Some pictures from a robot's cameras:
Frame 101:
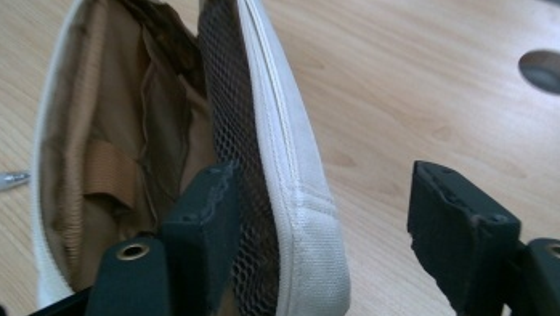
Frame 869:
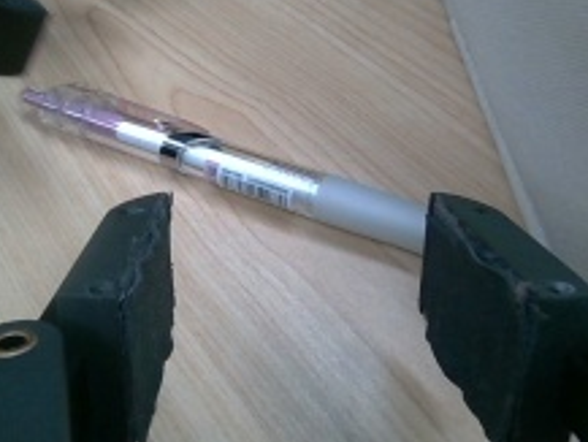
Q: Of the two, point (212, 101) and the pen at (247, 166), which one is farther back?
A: point (212, 101)
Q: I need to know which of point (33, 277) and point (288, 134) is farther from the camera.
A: point (288, 134)
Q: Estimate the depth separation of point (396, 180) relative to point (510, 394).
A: 81 mm
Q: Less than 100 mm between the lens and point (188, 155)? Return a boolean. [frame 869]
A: false
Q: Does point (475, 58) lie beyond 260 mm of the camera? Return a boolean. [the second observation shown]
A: false
